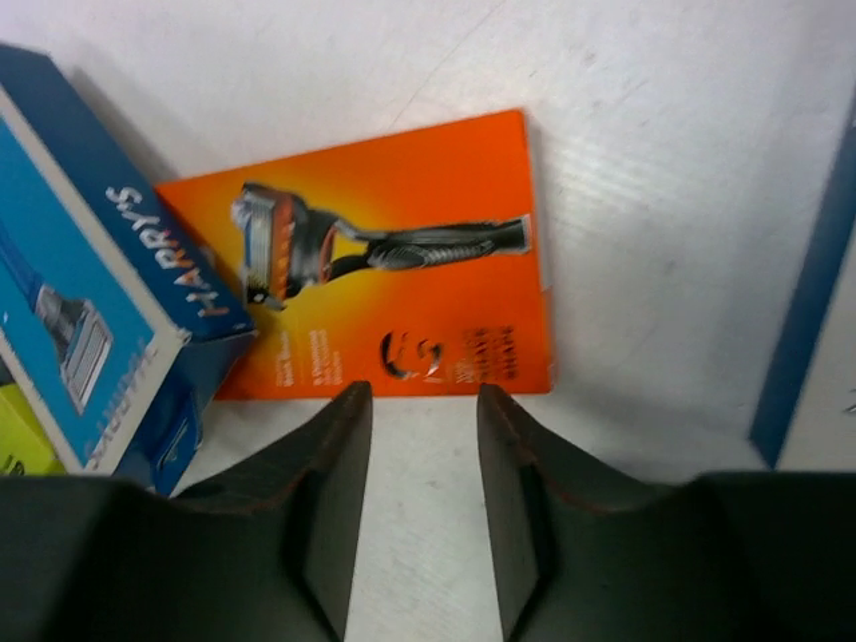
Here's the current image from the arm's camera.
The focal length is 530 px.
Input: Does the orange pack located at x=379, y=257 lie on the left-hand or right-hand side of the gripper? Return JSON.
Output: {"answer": "left"}
